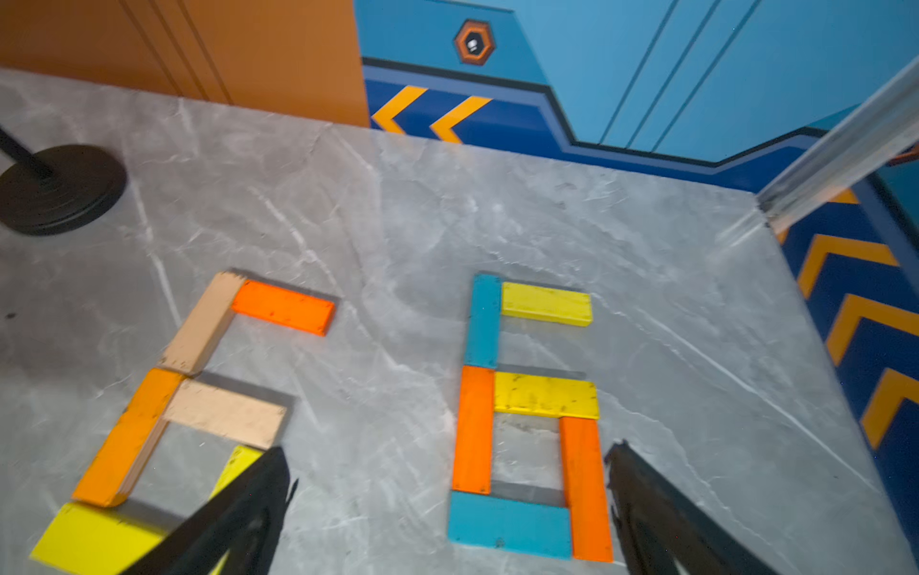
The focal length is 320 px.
Should the hand be moved left or right to match up with the pale wood block @ (234, 416)?
(1) left (2) right
(1) left
I wonder which is closer to the gripper fingertips, the yellow block @ (524, 394) or the orange block @ (266, 302).
(1) the yellow block (2) the orange block
(1) the yellow block
How far to go forward till I'm level with the pale wood block @ (234, 416)?
(1) 0.28 meters (2) 0.18 meters (3) 0.08 meters (4) 0.12 meters
(4) 0.12 meters
